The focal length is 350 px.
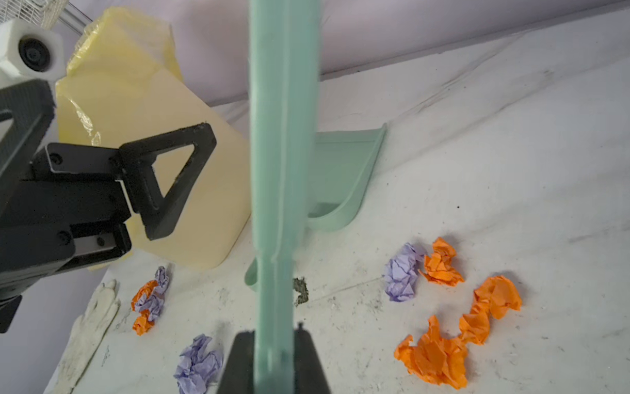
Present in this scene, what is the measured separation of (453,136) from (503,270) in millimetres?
122

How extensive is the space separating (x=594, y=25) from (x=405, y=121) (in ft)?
0.538

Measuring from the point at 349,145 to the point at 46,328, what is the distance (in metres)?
0.717

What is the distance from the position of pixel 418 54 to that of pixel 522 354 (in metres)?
0.302

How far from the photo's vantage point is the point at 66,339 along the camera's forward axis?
71.3cm

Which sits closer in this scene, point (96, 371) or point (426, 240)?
point (426, 240)

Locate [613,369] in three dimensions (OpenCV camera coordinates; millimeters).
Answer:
(159, 84, 226)

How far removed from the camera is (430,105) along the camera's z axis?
0.372 m

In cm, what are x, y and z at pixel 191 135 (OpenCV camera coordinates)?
(-7.7, -3.6, 20.4)

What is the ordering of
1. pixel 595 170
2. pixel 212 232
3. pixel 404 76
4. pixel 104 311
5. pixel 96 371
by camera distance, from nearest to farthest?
1. pixel 595 170
2. pixel 404 76
3. pixel 212 232
4. pixel 96 371
5. pixel 104 311

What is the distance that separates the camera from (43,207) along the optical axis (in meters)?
0.174

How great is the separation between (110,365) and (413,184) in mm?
515

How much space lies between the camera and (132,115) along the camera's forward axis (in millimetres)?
333

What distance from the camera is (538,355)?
246 mm

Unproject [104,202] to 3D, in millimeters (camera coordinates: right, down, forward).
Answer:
(-135, 3, 210)

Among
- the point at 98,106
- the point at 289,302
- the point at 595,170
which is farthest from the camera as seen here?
the point at 98,106

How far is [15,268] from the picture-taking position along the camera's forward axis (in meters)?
0.144

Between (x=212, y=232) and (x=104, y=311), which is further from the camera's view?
(x=104, y=311)

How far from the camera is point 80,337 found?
2.028ft

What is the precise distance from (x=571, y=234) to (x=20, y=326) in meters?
0.872

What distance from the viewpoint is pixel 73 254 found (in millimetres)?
170

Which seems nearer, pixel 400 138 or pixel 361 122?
pixel 400 138

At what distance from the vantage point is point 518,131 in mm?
307
